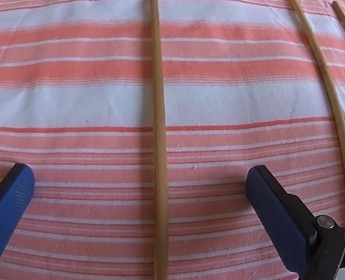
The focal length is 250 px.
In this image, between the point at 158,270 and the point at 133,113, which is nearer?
the point at 158,270

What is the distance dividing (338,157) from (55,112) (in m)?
0.161

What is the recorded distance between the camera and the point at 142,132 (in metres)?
0.123

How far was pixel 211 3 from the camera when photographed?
0.172 metres

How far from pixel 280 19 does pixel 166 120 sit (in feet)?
0.436

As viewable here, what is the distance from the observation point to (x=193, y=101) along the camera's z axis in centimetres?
13.3

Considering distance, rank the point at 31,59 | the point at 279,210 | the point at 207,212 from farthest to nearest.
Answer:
the point at 31,59 > the point at 207,212 > the point at 279,210

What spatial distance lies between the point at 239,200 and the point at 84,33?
0.443 ft

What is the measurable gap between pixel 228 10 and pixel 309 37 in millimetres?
70

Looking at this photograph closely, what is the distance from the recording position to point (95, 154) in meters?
0.115

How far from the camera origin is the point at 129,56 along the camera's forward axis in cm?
14.2

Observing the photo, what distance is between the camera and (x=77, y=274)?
0.297ft

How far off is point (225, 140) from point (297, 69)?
78 mm

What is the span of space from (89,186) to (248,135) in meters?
0.082

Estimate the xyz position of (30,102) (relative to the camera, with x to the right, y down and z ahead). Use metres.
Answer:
(-0.077, -0.019, 0.121)

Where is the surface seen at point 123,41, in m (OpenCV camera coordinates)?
(-0.030, -0.061, 0.147)

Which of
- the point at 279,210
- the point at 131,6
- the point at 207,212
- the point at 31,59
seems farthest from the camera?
the point at 131,6

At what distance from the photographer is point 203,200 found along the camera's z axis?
112mm

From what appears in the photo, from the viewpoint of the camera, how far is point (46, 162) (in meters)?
0.110

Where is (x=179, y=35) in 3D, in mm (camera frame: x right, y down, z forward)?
(5, -67, 153)

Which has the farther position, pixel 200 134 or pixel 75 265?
pixel 200 134

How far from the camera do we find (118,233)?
101mm
